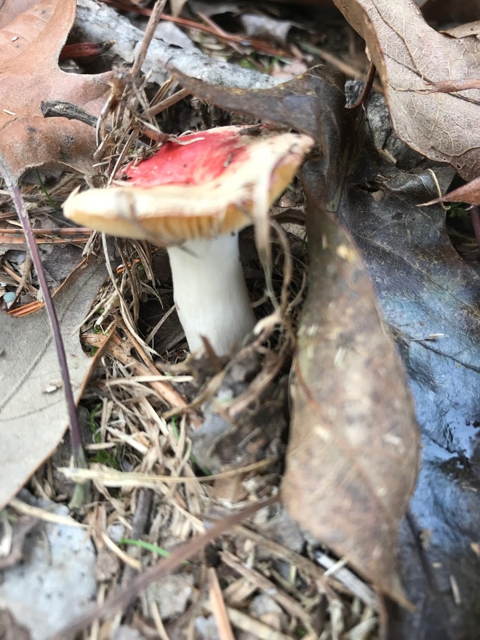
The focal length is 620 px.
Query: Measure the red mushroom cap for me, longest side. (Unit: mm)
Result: Around 40 mm, longest side.
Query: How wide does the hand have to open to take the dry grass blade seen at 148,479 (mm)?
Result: 2 mm or so.
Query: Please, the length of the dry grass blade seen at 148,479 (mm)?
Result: Roughly 38 mm.
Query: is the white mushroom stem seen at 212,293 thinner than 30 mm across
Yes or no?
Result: Yes
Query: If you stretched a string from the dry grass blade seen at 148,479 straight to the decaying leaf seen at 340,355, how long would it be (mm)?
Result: Around 42 mm, point to point.
